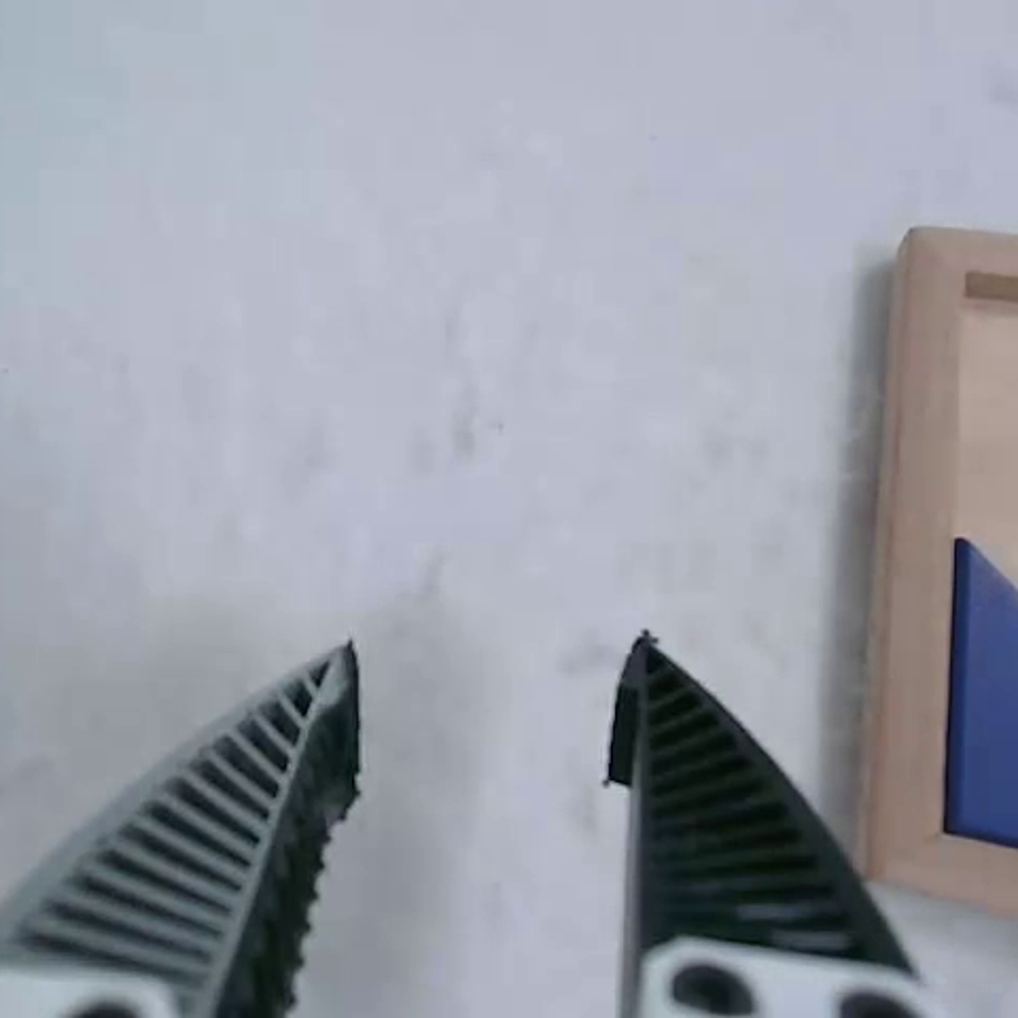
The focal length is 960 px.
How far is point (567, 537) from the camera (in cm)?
16.3
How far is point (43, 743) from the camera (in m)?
0.160
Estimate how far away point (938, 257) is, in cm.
17.2
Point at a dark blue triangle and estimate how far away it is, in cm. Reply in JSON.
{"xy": [1016, 711], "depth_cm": 14.0}
